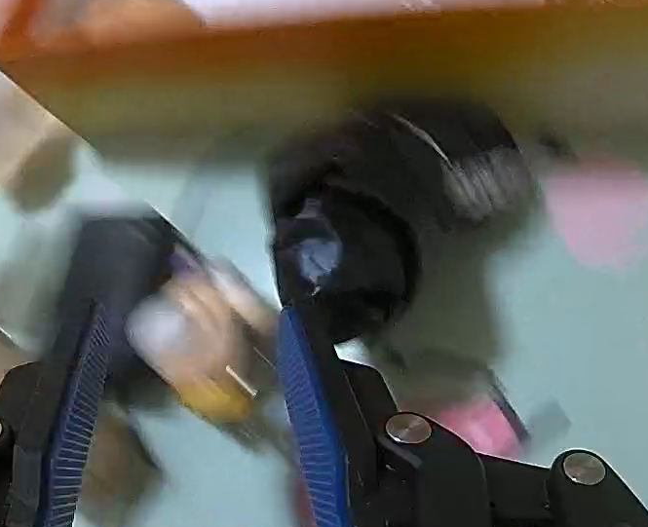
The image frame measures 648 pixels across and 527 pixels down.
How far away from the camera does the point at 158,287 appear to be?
0.534 feet

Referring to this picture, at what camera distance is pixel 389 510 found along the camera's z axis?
7.4cm

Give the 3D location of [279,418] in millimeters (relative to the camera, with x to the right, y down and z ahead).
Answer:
(-11, 44, 168)

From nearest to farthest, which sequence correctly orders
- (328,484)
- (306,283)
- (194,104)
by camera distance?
(328,484), (306,283), (194,104)

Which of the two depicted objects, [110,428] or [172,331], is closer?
[172,331]

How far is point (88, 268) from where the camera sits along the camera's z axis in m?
0.17

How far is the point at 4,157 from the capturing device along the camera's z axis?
23.3 centimetres

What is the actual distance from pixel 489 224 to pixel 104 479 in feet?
0.45

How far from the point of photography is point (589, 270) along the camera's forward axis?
15.6 cm

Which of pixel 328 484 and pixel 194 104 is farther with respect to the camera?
pixel 194 104

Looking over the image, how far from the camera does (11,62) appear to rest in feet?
0.61

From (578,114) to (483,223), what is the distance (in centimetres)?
4.6

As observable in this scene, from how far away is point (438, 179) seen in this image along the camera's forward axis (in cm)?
14.8

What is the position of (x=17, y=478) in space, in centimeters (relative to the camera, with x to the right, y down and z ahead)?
(-3.8, 3.0, 6.8)

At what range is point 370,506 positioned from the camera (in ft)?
0.25

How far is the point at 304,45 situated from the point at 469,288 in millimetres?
82

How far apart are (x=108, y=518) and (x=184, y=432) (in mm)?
38

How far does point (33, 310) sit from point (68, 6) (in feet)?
0.42

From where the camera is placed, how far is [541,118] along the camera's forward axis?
17.4 cm

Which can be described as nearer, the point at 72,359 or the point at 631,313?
the point at 72,359

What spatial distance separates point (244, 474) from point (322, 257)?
7.1 centimetres

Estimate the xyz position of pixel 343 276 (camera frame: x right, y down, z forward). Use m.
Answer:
(0.004, 0.003, 0.133)

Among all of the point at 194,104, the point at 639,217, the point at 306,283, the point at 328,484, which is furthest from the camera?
the point at 194,104
